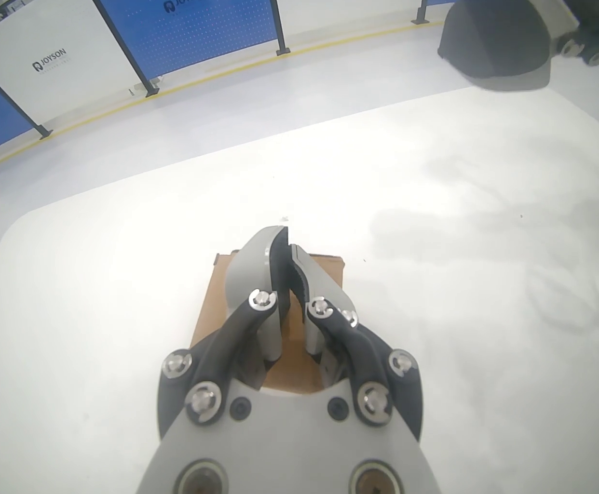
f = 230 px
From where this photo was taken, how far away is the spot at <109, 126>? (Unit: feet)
7.2 feet.
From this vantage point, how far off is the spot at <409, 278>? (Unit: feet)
0.7 feet.
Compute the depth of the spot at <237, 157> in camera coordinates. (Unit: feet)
1.2 feet.
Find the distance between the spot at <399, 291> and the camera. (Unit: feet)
0.7 feet.
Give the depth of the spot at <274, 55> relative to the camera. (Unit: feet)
7.6 feet.
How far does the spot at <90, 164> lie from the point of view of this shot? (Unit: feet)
6.1 feet.
